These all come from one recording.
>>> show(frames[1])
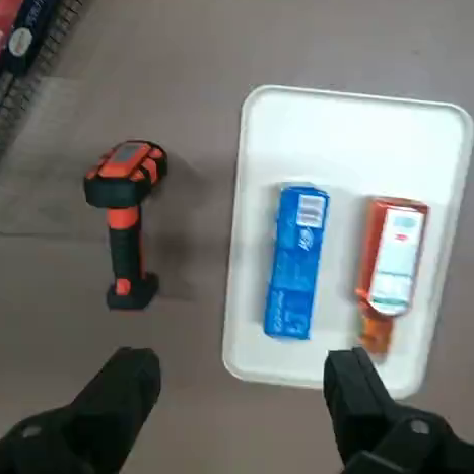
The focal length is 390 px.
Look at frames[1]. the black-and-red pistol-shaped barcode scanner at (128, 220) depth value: 42.2 centimeters.
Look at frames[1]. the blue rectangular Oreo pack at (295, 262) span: 17.8 centimeters.
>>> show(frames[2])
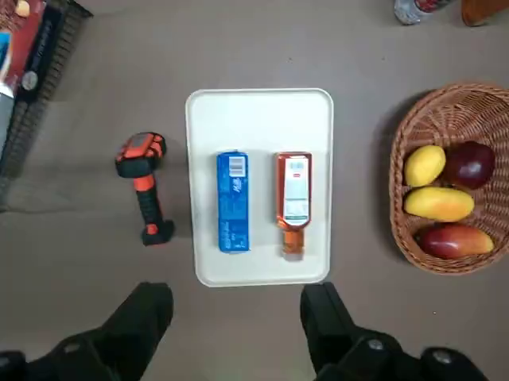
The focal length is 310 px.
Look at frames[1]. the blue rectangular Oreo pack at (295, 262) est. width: 5.1 centimeters.
